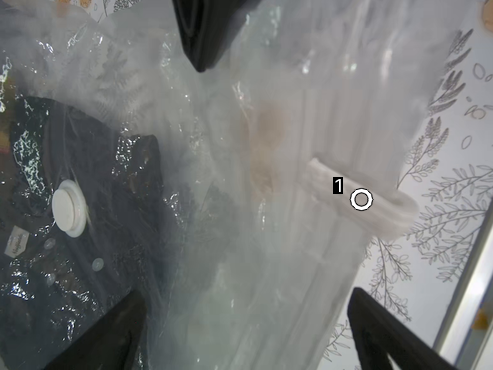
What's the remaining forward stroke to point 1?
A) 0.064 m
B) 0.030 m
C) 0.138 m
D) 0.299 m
A)

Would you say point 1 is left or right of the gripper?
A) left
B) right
B)

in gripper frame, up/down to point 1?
Up by 0.008 m

